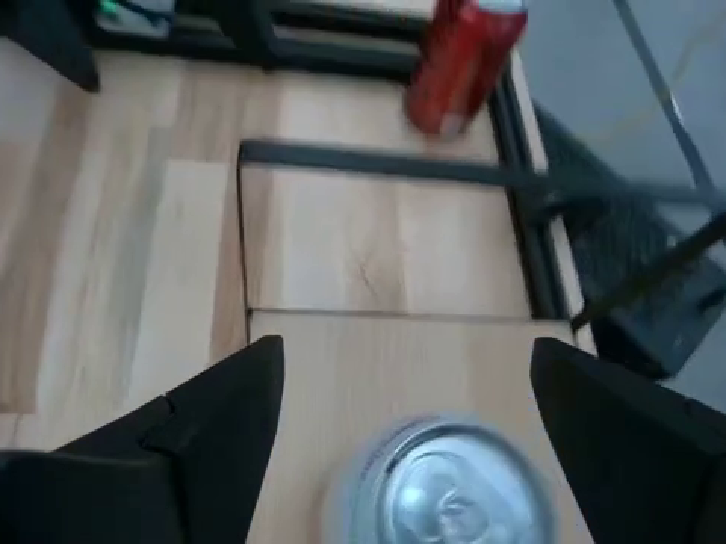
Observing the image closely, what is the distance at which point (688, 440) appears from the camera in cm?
6.2

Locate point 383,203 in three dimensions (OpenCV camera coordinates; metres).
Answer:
(0.016, -0.053, 0.382)

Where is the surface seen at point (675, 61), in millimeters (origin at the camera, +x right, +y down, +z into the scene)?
(1313, -888, 2044)

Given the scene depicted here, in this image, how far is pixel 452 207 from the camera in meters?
0.392

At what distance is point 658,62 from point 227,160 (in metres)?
2.255

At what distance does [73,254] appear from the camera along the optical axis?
31.8 centimetres

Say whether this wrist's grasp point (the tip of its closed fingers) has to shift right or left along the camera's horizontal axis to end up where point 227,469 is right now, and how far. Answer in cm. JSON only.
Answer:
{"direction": "left", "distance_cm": 3.1}

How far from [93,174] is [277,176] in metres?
0.129

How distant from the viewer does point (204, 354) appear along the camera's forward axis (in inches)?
12.03

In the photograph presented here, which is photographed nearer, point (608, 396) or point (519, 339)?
point (608, 396)

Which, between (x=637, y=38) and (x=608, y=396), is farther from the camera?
(x=637, y=38)

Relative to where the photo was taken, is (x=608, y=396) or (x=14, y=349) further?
(x=14, y=349)

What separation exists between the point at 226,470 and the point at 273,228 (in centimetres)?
28.9

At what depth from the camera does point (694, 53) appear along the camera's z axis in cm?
209.1

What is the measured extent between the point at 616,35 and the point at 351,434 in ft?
7.705

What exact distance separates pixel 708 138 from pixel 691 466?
2.276 m

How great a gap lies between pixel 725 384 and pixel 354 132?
149.3cm

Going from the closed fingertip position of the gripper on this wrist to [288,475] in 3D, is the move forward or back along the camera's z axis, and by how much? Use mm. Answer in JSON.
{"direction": "forward", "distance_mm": 130}

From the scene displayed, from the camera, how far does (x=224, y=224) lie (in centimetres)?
34.8

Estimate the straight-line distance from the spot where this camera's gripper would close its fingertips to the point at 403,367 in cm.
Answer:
17.1

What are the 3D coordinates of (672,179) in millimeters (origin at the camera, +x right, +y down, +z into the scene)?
(1099, -331, 1730)

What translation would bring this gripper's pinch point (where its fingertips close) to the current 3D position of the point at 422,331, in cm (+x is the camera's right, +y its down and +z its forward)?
(2.4, 1.6, 18.0)

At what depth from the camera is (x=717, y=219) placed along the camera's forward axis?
0.694 ft

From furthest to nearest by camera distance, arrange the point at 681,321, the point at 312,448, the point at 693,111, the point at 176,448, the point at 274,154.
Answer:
1. the point at 693,111
2. the point at 681,321
3. the point at 312,448
4. the point at 274,154
5. the point at 176,448

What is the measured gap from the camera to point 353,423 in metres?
0.257

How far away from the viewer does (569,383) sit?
89 mm

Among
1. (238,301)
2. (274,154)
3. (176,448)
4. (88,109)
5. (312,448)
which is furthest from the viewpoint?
(88,109)
